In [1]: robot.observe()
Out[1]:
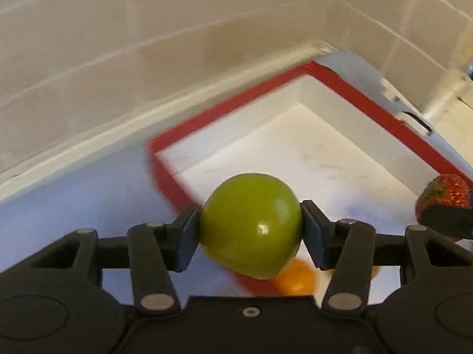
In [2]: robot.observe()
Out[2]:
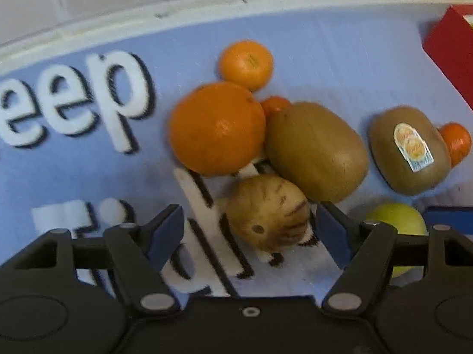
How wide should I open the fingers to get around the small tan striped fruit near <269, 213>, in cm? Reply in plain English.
Somewhere near 4.3 centimetres.

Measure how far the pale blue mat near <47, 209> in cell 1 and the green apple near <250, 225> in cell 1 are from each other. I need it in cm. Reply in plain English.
I get 23.1 centimetres.

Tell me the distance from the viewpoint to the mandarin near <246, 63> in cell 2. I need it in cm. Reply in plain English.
Somewhere near 21.9 centimetres.

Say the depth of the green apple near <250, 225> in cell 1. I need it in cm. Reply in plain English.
That's 12.2 centimetres.

